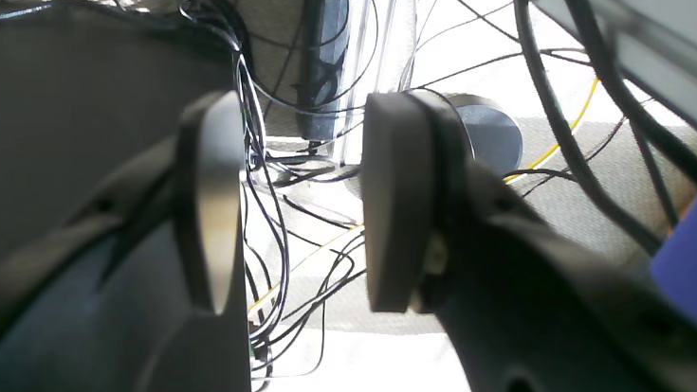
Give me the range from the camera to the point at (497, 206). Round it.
I'd say 9 cm.
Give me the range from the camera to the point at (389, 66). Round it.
I'd say 66 cm.
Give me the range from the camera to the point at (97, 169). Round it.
I'd say 37 cm.
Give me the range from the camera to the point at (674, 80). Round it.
I'd say 18 cm.
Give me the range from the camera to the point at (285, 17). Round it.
I'd say 62 cm.
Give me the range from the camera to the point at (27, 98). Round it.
I'd say 41 cm.
